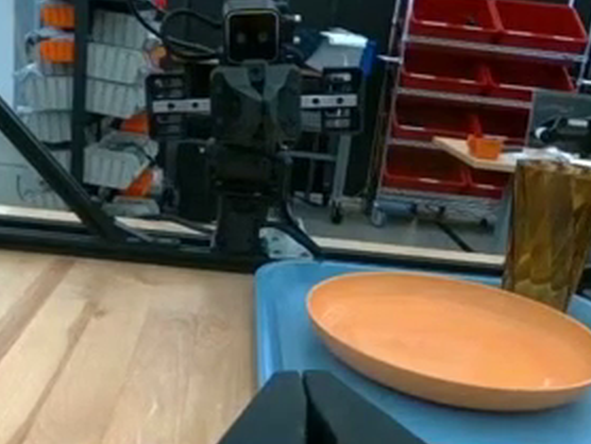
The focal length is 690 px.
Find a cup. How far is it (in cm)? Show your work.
Pixel: (560, 192)
Edge pixels: (521, 295), (570, 164)
Span in pixels = √((570 - 521)² + (295 - 164)²) = 140 px
True span ≈ 13.3 cm
Depth = focal length · true span / span in pixels = 690 · 13.3 / 140 = 65.5 cm
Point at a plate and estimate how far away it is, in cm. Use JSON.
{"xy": [447, 338], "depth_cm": 61.4}
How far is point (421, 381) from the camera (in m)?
0.483
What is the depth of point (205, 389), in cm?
50.0
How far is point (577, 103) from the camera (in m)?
2.710
